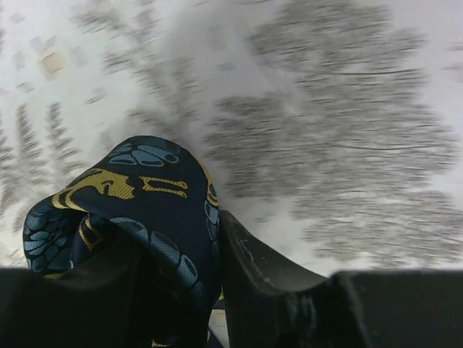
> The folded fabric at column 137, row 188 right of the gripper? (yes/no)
no
